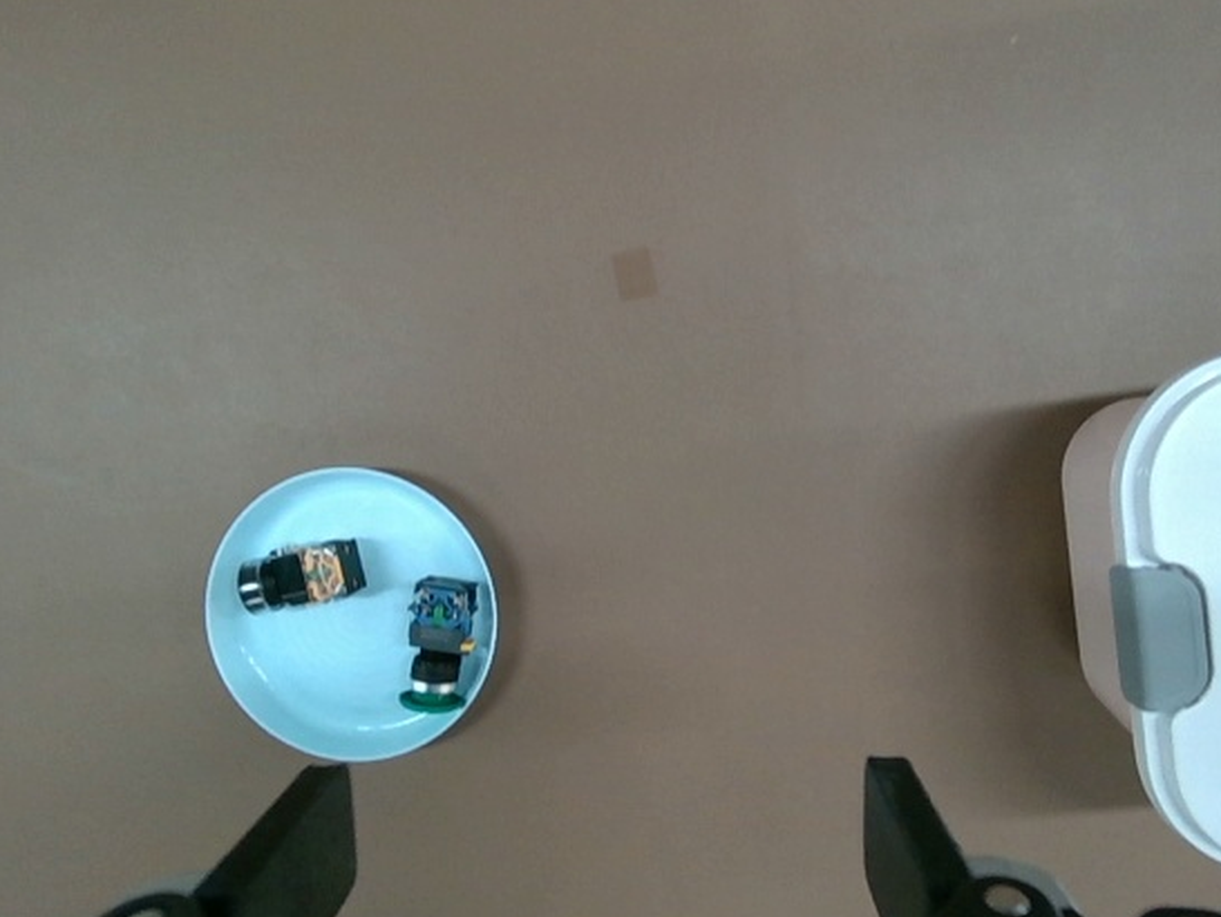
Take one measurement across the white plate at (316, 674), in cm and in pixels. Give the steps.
True size ≈ 18.3 cm
Opposite edges: (351, 468), (351, 759)
Size in the image = 759 − 468 = 291 px
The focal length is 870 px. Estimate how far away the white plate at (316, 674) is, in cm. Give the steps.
Depth = focal length × true size ÷ size in the image = 870 × 18.3 ÷ 291 = 54.7 cm
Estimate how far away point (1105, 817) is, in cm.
53.8
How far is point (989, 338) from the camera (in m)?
0.524
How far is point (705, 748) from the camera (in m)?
0.548
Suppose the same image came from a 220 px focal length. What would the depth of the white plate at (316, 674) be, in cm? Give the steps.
Depth = focal length × true size ÷ size in the image = 220 × 18.3 ÷ 291 = 13.8 cm
